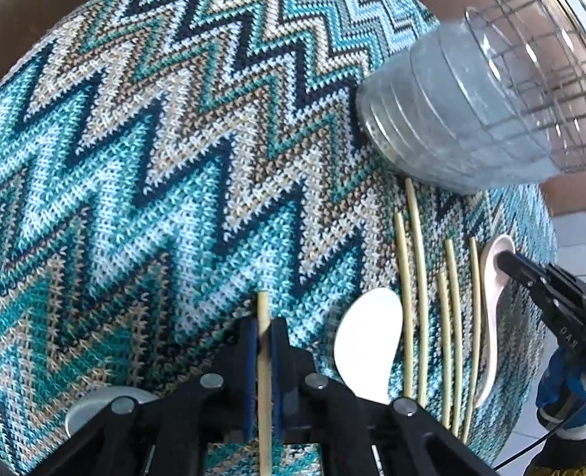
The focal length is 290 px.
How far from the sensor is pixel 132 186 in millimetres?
106

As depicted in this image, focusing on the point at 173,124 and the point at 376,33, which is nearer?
the point at 173,124

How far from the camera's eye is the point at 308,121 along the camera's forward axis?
0.149m

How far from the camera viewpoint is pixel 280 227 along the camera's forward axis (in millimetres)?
133

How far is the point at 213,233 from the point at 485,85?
13.5 centimetres

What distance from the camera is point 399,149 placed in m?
0.152

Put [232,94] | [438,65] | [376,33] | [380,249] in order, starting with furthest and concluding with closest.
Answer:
1. [376,33]
2. [380,249]
3. [232,94]
4. [438,65]

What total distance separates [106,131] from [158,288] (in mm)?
75

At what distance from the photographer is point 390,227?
0.535ft

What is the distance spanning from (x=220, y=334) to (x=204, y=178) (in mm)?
68

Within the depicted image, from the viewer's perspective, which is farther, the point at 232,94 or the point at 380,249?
the point at 380,249

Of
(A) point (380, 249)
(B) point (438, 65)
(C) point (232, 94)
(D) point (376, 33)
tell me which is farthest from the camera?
(D) point (376, 33)

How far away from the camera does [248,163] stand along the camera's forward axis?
130mm

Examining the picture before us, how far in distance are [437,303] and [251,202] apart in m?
0.142

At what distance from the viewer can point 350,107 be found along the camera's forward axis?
165 millimetres

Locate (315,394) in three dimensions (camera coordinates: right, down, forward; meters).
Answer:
(0.007, 0.043, 0.071)

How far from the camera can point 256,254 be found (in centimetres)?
12.7

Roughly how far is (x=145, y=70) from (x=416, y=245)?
0.182 m

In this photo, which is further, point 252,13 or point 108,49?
point 252,13

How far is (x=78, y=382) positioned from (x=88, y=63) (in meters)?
0.153

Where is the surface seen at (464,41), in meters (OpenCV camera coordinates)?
(0.077, -0.085, 0.087)

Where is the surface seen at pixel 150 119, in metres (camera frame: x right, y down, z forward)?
(-0.063, -0.055, 0.112)

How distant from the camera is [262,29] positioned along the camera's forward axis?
14.6 cm
